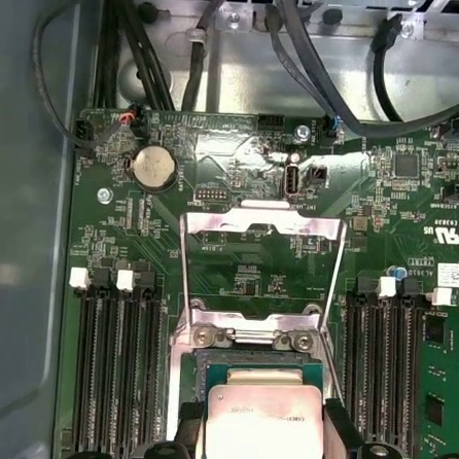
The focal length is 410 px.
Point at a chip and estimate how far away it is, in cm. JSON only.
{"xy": [434, 407], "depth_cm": 17.3}
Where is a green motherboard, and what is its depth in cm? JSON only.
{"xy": [437, 362], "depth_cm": 17.4}
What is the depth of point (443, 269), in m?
0.196
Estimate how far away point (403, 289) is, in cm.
17.8
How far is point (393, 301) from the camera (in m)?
0.187
